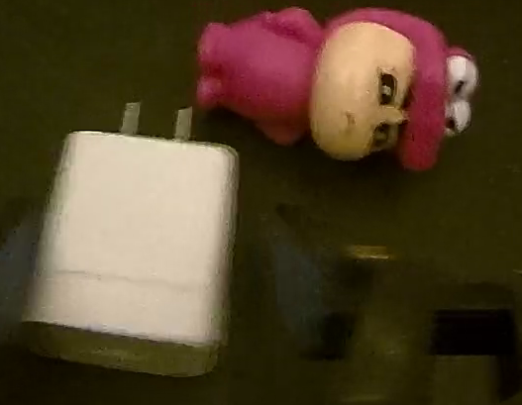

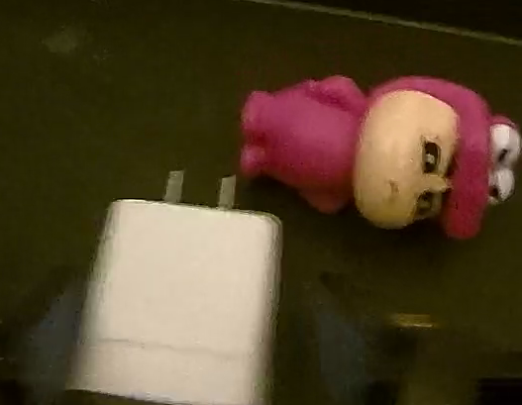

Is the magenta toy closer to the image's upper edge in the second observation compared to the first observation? No
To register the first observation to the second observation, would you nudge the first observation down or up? Down
